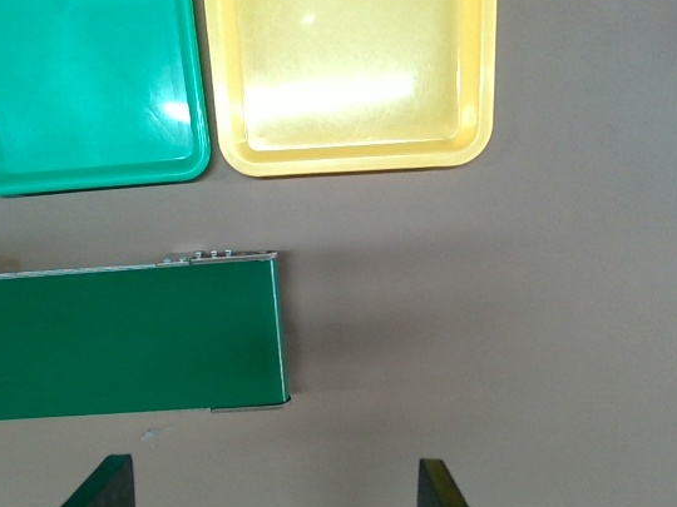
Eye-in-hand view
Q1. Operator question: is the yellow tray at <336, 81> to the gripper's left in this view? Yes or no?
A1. no

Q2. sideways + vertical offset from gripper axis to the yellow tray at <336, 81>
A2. Go 3.8 cm right and 23.2 cm up.

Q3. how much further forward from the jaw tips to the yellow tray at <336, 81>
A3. It's 34.5 cm.

